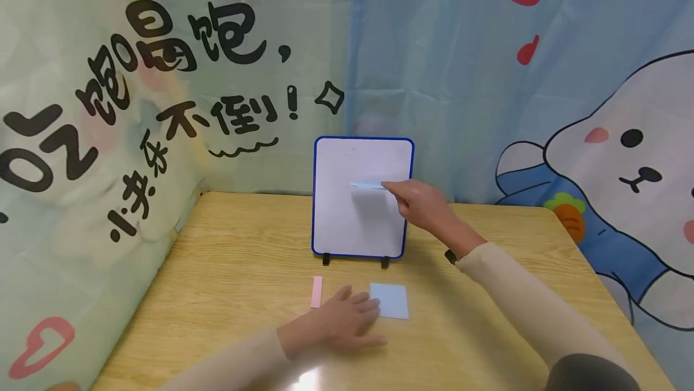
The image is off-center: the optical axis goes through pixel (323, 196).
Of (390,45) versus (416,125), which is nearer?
(390,45)

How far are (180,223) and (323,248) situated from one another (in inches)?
15.39

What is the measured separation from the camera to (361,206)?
0.605m

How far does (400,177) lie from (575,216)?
518 mm

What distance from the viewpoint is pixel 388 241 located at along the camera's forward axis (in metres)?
0.617

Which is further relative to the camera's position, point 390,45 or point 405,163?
point 405,163

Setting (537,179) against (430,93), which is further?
(537,179)

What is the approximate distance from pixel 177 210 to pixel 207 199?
12.5 cm

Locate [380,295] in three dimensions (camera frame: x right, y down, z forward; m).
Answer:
(0.123, 0.238, 0.600)

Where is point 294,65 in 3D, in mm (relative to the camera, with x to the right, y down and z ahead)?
(-57, -282, 539)

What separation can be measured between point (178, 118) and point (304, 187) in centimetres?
36.1

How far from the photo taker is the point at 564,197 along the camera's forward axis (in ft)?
2.449

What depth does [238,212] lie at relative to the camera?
780mm

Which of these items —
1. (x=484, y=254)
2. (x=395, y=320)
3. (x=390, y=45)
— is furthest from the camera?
(x=395, y=320)

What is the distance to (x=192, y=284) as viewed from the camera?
24.50 inches

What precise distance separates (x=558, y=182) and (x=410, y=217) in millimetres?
521

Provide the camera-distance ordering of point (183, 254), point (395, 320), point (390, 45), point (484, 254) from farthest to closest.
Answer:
point (183, 254) → point (395, 320) → point (390, 45) → point (484, 254)

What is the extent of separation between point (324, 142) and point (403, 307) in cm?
42.1

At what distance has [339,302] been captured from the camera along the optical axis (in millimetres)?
525

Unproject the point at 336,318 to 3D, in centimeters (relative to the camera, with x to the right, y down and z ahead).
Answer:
(2.2, 23.3, 47.7)

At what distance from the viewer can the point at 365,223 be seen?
0.610 m

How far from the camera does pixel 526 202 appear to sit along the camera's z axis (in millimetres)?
788

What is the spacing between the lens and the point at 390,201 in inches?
23.80
